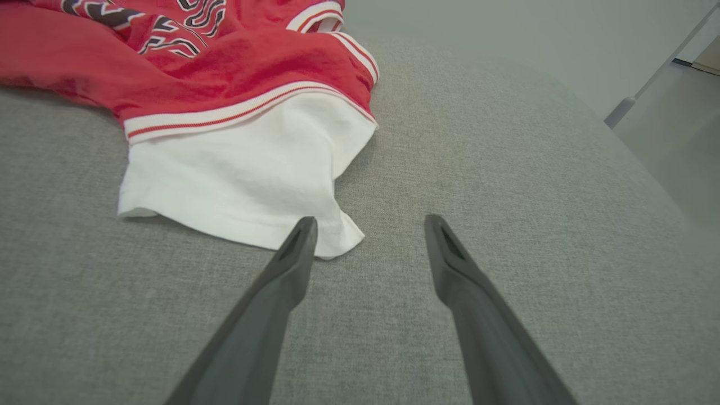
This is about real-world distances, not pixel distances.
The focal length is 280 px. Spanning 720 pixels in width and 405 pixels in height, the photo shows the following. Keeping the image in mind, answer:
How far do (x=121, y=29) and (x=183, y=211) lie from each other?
18.8 centimetres

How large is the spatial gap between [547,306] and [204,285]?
18.1 centimetres

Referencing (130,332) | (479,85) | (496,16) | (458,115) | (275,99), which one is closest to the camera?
(130,332)

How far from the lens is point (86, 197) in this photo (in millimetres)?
139

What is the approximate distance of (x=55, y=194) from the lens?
0.137 m

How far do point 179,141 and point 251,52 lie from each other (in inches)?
3.27

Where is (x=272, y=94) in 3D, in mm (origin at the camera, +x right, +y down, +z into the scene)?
(-56, -69, 180)

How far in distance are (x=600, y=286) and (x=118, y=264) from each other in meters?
0.269

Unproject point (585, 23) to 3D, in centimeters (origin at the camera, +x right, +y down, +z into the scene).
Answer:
(54.5, -42.8, 64.1)

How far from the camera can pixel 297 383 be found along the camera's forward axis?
0.113m

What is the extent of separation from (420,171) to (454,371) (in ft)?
0.395

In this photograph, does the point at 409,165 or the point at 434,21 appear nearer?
the point at 409,165

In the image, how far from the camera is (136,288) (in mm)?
122

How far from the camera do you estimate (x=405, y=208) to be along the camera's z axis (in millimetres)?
172

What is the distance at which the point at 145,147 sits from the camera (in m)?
0.154

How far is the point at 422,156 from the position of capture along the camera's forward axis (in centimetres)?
20.4

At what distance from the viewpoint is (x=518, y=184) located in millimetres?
209

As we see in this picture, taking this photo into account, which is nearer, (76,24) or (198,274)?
(198,274)

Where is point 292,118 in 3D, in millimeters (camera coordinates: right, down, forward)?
(-40, -49, 167)

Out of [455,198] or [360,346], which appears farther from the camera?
[455,198]

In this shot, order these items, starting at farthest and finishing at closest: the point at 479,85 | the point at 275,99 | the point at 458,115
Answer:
the point at 479,85, the point at 458,115, the point at 275,99

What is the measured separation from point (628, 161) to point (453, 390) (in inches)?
12.23

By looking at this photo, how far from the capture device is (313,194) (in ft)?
0.479
